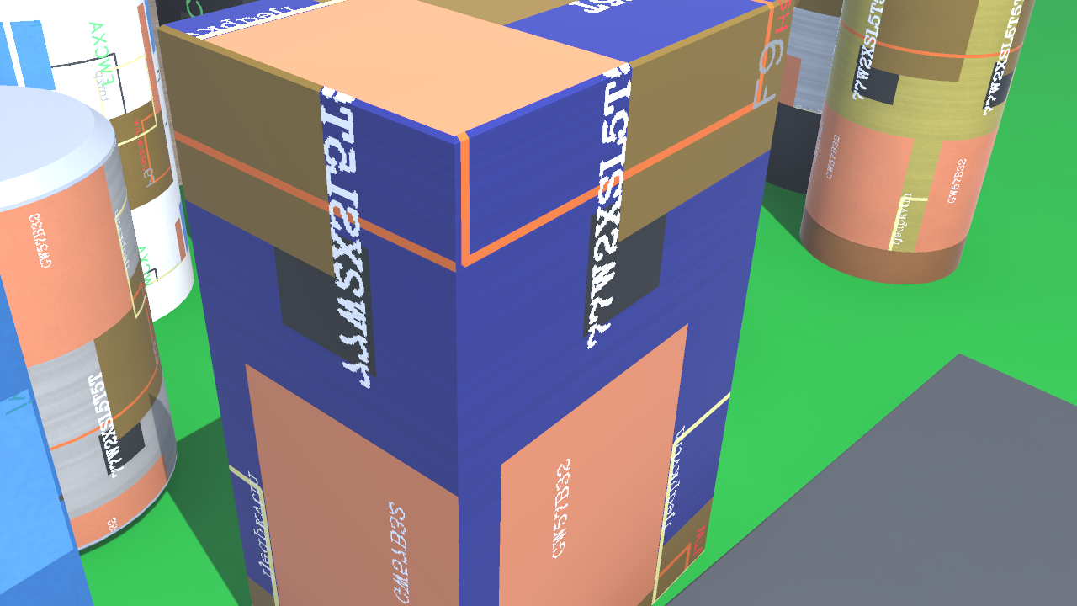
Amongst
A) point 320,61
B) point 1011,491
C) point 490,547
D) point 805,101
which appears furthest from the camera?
point 805,101

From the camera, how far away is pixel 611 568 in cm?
24.4

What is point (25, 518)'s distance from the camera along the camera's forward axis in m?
0.107

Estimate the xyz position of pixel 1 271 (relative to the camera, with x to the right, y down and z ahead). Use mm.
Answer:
(-120, -7, 234)

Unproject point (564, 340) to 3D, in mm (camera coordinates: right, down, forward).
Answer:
(5, 7, 187)

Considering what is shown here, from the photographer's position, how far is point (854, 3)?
0.387 metres

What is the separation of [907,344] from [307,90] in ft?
0.939

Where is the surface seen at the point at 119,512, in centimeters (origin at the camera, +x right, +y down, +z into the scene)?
(-11.4, 5.7, 28.5)

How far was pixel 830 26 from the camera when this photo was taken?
1.463 feet

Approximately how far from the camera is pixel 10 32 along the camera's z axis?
12.22 inches

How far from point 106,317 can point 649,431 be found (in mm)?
138

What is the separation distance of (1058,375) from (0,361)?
361 millimetres

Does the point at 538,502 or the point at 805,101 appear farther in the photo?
the point at 805,101

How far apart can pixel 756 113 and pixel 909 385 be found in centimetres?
18.3

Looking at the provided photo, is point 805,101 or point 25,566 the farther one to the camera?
point 805,101

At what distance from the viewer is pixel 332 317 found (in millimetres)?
182

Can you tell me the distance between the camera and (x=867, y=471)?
11.34 inches

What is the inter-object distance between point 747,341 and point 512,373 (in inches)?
8.69

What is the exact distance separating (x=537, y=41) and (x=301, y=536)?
0.383 ft

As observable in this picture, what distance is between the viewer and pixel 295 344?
19.3 centimetres

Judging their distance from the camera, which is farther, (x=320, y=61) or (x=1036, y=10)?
(x=1036, y=10)

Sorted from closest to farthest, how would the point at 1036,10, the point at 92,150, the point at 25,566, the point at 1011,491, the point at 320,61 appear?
the point at 25,566
the point at 320,61
the point at 92,150
the point at 1011,491
the point at 1036,10

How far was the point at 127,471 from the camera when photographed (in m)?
0.283
